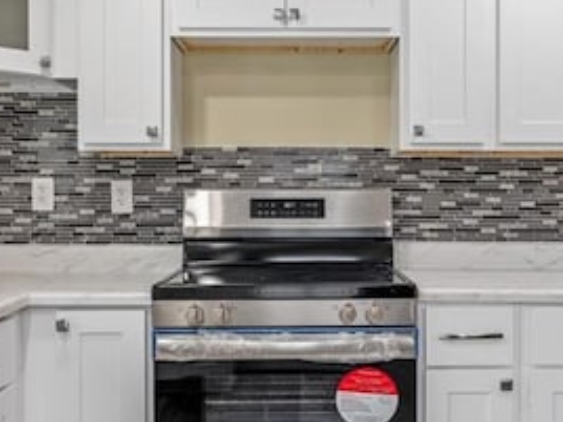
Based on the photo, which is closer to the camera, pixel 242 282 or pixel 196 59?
pixel 242 282

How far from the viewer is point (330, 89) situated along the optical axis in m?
2.79

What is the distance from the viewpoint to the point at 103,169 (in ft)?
9.18

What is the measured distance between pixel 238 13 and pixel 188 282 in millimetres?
907

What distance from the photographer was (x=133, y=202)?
9.17 feet

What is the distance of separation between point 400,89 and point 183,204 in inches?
34.5

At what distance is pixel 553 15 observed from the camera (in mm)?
2452

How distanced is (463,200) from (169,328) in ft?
4.05

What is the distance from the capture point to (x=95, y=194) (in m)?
2.80

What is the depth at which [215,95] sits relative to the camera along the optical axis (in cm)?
280

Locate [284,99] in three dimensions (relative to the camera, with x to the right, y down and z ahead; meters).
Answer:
(0.01, -0.42, 2.80)

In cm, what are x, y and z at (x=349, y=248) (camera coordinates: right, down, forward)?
(24, 13, 265)

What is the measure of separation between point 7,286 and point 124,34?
904 millimetres

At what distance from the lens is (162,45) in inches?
98.6

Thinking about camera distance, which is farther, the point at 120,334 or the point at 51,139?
the point at 51,139

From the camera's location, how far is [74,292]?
88.2 inches

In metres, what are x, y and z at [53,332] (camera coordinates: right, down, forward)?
(-0.67, 0.36, 2.23)

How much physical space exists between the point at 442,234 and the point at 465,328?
63cm

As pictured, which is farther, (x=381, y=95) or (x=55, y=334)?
(x=381, y=95)

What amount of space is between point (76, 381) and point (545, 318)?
140 centimetres

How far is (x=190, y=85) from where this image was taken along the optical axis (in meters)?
2.80
